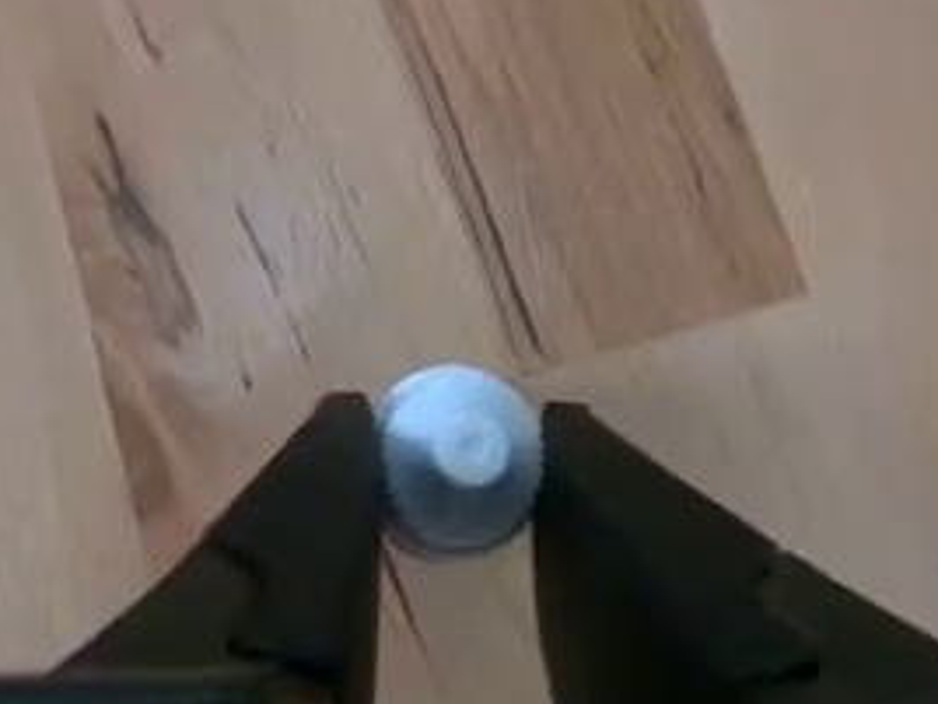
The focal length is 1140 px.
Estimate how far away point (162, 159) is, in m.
0.144
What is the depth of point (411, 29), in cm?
15.0
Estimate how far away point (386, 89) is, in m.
0.148
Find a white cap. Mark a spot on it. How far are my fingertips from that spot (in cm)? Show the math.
Where the fingertips would meet: pixel (485, 464), depth ~ 11.0 cm
White cap: pixel (460, 425), depth ~ 9.6 cm
Forward = object depth - fingertip depth = 9.6 - 11.0 = -1.4 cm
Right of the fingertips ~ -0.3 cm
Down from the fingertips ~ -0.6 cm
Distance = sqrt(forward**2 + right**2 + down**2) = sqrt((-1.4)**2 + (-0.3)**2 + (-0.6)**2) = 1.6 cm
